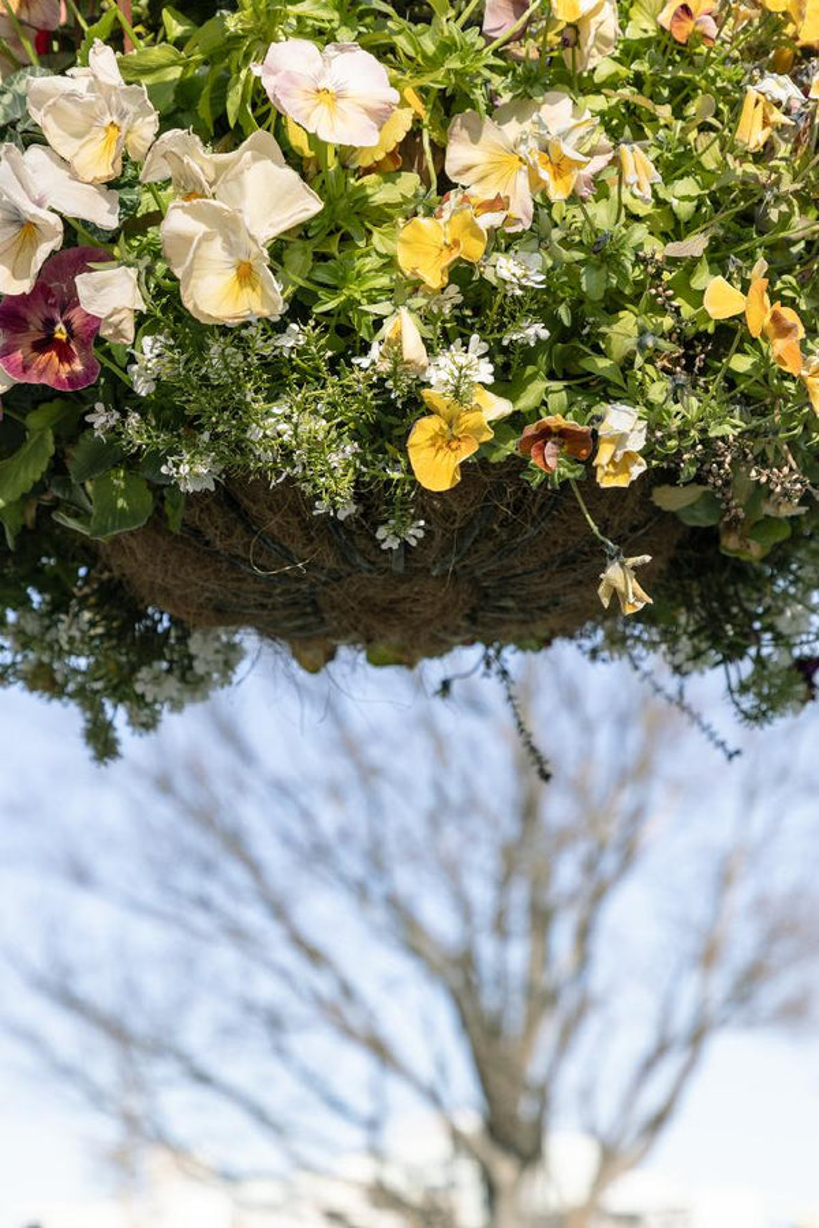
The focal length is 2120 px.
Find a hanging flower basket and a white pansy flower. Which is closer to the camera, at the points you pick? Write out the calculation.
Hanging flower basket: at (404, 588), depth ≈ 118.2 cm
White pansy flower: at (93, 116), depth ≈ 96.2 cm
Comparison: 96.2 < 118.2
Closer to the camera: white pansy flower
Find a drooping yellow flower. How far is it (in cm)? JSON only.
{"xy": [759, 318], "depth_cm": 100.3}
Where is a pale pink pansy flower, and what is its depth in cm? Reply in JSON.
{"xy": [329, 89], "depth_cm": 96.8}
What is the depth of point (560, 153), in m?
0.979
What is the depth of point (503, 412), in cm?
100.1
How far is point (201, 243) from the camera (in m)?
0.943
